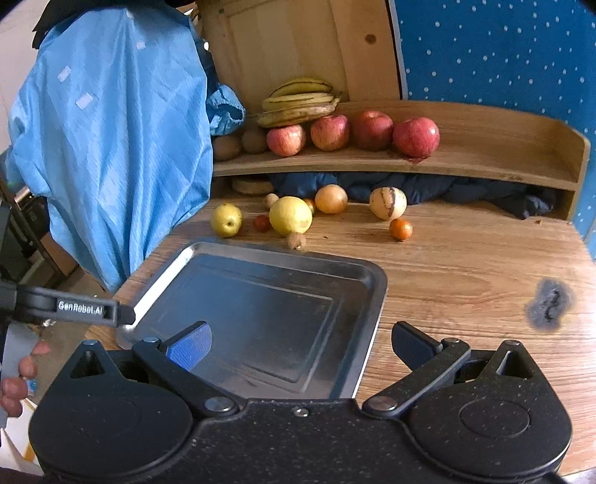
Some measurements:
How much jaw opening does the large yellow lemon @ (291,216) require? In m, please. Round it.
0.06 meters
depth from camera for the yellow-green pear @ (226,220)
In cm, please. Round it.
39 centimeters
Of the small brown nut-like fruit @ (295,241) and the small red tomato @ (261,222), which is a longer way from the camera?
The small red tomato
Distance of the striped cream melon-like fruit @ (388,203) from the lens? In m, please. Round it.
0.35 meters
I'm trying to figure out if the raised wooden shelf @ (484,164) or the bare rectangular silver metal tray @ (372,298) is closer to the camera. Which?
The bare rectangular silver metal tray
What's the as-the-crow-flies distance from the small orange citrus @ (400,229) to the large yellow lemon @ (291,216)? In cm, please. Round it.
14 centimeters
